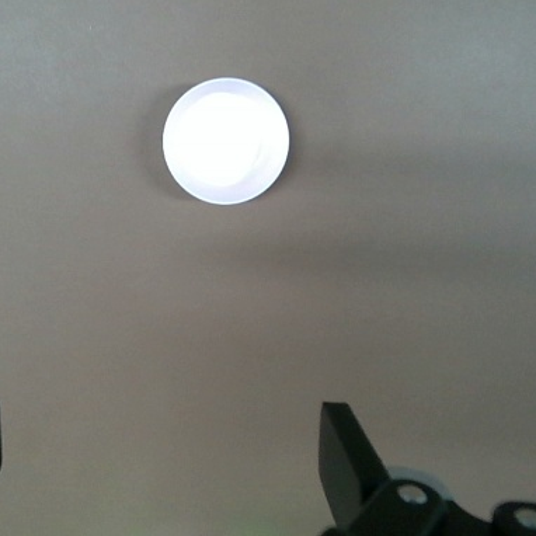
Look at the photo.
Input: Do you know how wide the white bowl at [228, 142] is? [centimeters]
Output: 12.3cm.
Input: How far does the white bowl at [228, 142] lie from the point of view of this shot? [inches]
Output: 21.8in.
